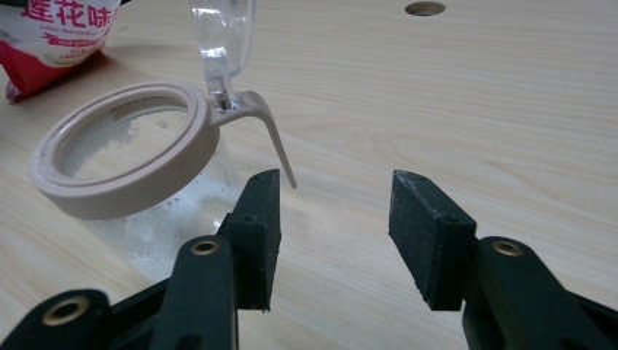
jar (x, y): 124,171
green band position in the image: Can't see any green band.
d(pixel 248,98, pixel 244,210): 9 cm.
